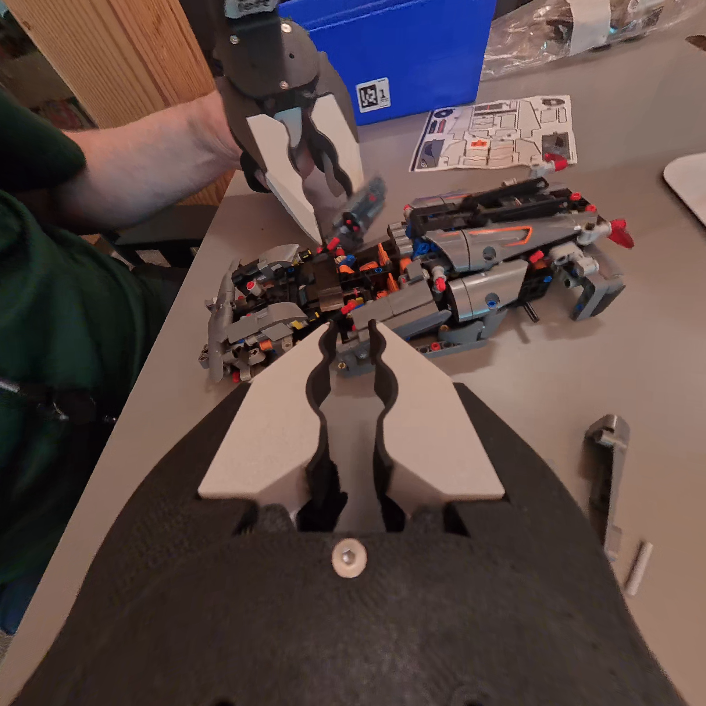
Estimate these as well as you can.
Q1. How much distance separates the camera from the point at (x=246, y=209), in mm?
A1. 355 millimetres

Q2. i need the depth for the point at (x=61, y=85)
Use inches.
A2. 73.8 inches

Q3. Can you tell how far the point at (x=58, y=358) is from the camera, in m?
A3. 0.209 metres

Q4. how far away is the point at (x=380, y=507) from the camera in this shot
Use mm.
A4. 162 millimetres

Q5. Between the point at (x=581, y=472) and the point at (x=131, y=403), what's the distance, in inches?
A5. 12.0 inches

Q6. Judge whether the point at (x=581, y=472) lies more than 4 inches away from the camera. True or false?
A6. true

